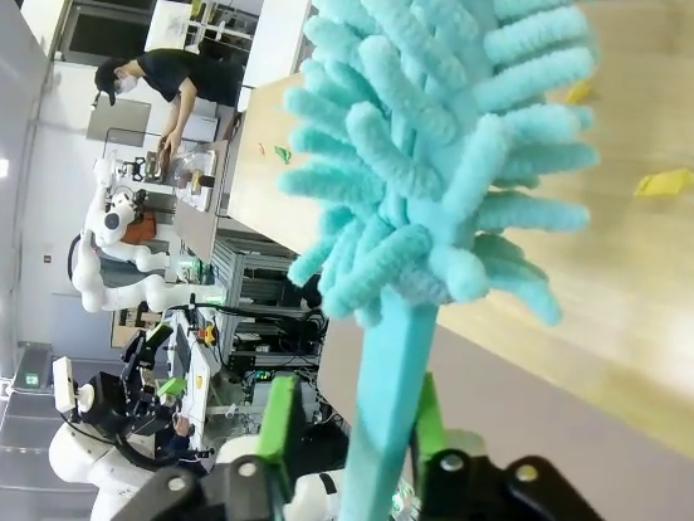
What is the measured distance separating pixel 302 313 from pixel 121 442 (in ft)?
6.163

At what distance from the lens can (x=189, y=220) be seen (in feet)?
8.176

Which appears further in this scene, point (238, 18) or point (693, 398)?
point (238, 18)

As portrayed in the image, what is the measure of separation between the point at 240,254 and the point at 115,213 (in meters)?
0.709

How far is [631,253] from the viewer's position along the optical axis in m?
0.172

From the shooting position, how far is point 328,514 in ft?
2.889

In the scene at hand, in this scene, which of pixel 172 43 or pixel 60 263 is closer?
pixel 172 43

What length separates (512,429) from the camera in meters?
0.594

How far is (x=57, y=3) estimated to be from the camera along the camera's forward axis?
4014mm

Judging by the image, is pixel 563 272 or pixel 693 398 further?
pixel 563 272

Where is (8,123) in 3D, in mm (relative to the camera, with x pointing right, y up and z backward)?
(-3492, 1448, -3633)

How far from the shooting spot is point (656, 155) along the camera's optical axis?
0.162m

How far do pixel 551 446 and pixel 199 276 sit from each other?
2295 millimetres

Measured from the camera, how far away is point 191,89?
2115mm

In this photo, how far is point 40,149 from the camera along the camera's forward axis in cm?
481.7

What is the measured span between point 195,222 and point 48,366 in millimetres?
4235

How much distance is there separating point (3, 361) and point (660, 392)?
579.1 centimetres

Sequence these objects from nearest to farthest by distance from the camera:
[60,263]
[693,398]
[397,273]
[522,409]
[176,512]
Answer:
[176,512] < [397,273] < [693,398] < [522,409] < [60,263]

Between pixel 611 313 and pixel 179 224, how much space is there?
2839mm

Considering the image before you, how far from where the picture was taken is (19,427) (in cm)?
364.7

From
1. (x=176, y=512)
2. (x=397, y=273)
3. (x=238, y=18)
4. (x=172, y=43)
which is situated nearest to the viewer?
(x=176, y=512)

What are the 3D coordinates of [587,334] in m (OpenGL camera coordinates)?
(0.111, -0.033, -0.188)

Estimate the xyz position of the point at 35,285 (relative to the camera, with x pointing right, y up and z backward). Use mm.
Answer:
(-4123, -292, -5046)
